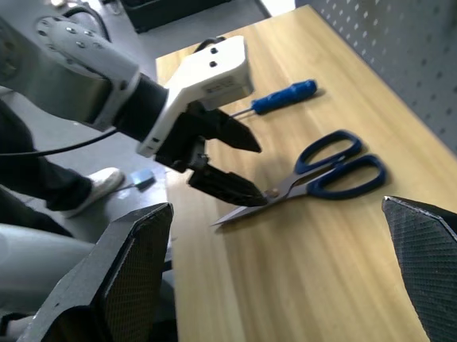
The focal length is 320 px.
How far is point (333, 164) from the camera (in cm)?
32.7
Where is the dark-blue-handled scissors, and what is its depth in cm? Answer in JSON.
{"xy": [316, 174], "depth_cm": 32.9}
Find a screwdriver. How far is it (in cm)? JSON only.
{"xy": [299, 91], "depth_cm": 40.2}
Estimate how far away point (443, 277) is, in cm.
7.3
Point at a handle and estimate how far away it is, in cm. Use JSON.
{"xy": [339, 135], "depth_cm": 35.0}
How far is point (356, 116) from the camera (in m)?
0.368
